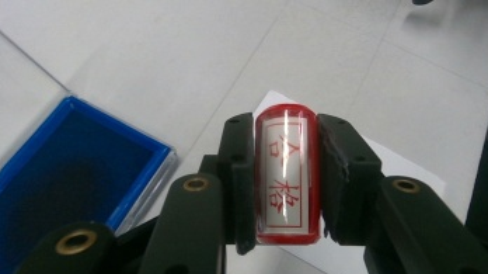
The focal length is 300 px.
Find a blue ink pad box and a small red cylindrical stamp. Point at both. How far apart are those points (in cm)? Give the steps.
Blue ink pad box: pixel (84, 172), depth: about 19.3 cm
Small red cylindrical stamp: pixel (286, 169), depth: about 10.1 cm
Gap across the image: about 12.2 cm
Depth gap = 19.3 - 10.1 = 9.2 cm
Straight-line distance = sqrt(gap across the image^2 + depth gap^2) = sqrt(12.2^2 + 9.2^2) = 15.3 cm
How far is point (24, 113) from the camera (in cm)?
21.8
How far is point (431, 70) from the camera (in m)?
0.261
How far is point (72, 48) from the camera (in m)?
0.240
